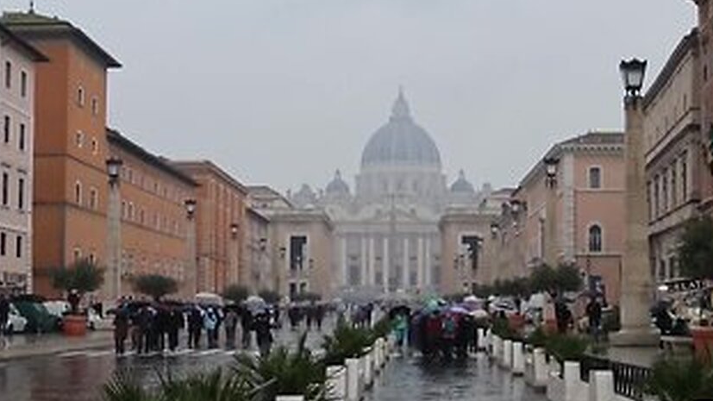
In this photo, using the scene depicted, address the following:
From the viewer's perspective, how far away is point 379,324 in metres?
38.5

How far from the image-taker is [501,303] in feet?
216

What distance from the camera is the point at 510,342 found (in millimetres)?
31023

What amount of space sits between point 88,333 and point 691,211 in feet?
114

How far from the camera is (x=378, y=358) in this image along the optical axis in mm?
30808

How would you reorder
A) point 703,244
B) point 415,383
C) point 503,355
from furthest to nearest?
point 703,244
point 503,355
point 415,383

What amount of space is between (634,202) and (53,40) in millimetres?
46562

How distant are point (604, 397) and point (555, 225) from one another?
37.8 meters

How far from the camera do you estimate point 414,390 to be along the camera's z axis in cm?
2453

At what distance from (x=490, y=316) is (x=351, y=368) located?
87.6 ft

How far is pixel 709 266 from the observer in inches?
1526

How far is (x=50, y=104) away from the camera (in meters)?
74.3

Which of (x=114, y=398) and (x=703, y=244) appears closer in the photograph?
(x=114, y=398)

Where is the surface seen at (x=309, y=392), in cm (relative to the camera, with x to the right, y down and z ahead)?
(-47, 190, 1305)

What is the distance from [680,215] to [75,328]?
38.7 meters

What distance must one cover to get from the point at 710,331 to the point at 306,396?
12.3m

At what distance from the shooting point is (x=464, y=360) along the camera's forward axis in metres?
36.9

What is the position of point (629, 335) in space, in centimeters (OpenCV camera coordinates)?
(719, 354, 3464)

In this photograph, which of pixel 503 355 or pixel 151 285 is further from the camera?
pixel 151 285

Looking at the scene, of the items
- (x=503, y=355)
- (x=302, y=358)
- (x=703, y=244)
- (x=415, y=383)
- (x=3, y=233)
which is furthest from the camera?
(x=3, y=233)

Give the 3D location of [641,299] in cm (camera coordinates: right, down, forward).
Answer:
(764, 266, 3527)

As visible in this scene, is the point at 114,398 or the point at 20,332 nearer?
the point at 114,398

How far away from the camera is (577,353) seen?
19759mm
